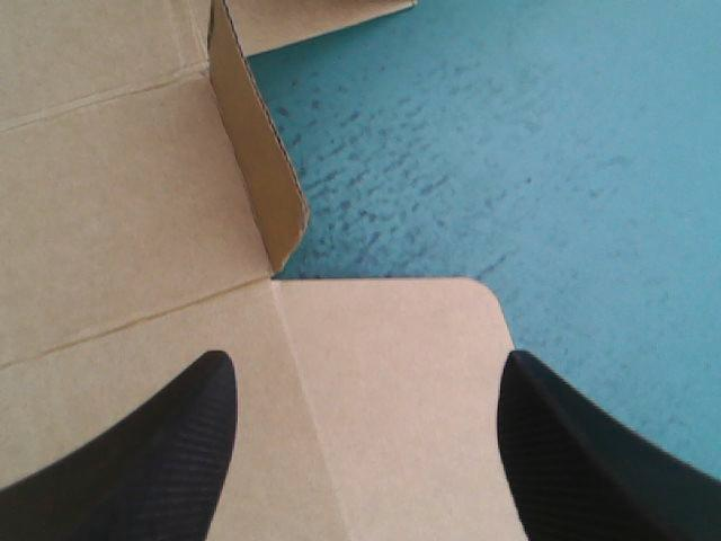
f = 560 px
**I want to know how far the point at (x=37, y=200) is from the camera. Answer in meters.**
~0.247 m

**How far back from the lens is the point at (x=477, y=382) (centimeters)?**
~26.1 cm

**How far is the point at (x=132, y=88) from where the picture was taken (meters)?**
~0.252 m

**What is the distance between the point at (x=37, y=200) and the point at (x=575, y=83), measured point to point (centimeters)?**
~25.2 cm

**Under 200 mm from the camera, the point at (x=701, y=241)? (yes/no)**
No

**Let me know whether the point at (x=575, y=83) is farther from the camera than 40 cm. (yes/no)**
No

